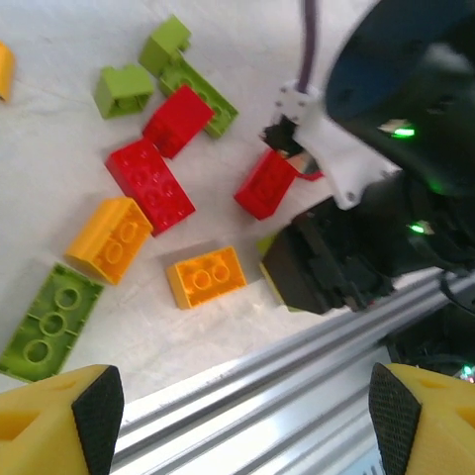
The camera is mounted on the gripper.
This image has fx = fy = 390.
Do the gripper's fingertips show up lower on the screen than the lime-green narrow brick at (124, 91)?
Yes.
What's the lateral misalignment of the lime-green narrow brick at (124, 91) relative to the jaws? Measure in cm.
7.9cm to the left to line up with the lime-green narrow brick at (124, 91).
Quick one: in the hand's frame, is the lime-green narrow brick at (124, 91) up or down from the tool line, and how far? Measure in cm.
For the arm to point straight at the lime-green narrow brick at (124, 91), its up/down shift in the tool frame is 4.8cm up.
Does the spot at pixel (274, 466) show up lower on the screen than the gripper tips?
Yes.
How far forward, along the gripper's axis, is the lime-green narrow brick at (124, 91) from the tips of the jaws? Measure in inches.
Close to 8.1in.
